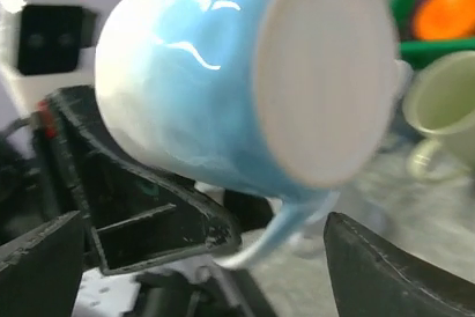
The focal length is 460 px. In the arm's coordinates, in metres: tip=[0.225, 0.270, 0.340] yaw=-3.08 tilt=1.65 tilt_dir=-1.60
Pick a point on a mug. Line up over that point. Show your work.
Mug: at (246, 79)
Where the gripper would land: below the picture
Gap right in the picture ≈ 0.045 m
Gap up in the picture ≈ 0.009 m
Picture right, in the arm's axes = (cos(yaw), sin(yaw)) = (cos(-3.08), sin(-3.08)) = (-0.998, -0.062)
Picture up, in the arm's axes = (-sin(yaw), cos(yaw)) = (0.062, -0.998)
Move = gap right * picture right + gap up * picture up = 0.045 * (-0.998, -0.062) + 0.009 * (0.062, -0.998) = (-0.044, -0.012) m
Target = tip + move = (0.225, 0.270) + (-0.044, -0.012) = (0.181, 0.258) m
Distance to move = sqrt((-0.044)^2 + (-0.012)^2) = 0.046 m
Lined up to begin with (within 0.02 m)? 0.046 >= 0.02, so no
